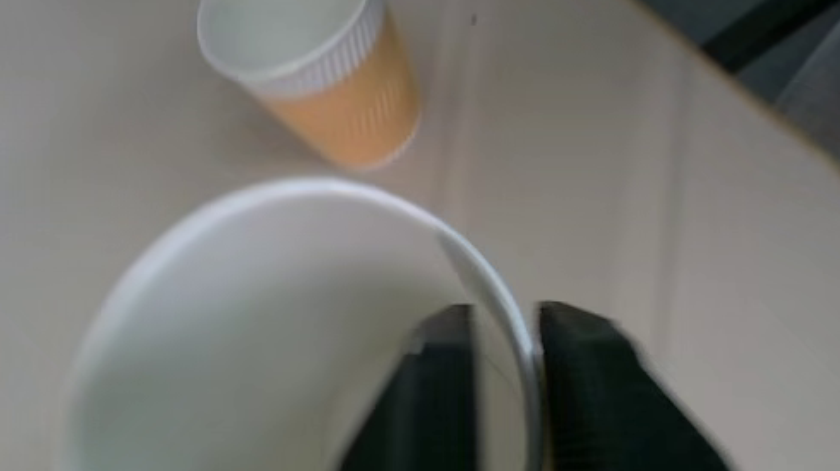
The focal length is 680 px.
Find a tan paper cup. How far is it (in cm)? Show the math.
Pixel: (348, 79)
Opposite edges: (230, 77), (393, 23)
Size in the image = √((393 − 230)² + (77 − 23)²) = 172 px
True size ≈ 6.3 cm
Distance = focal length × true size / size in the image = 680 × 6.3 / 172 = 24.9 cm
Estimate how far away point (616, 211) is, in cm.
26.9
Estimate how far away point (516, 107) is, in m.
0.299
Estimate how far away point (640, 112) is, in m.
0.282
